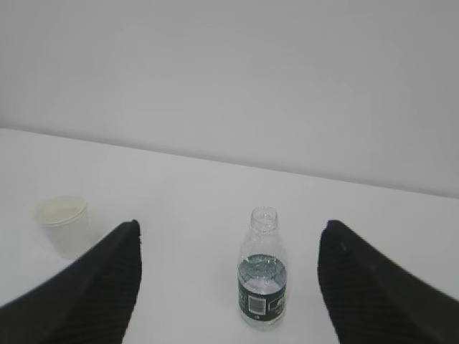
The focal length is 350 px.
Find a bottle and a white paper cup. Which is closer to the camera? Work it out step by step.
Bottle: pixel (262, 264), depth ≈ 36.6 cm
White paper cup: pixel (62, 216), depth ≈ 48.1 cm
Compare the depths: 36.6 < 48.1
Closer: bottle
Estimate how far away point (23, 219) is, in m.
0.612
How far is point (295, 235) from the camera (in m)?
0.563
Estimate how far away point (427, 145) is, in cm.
61.7
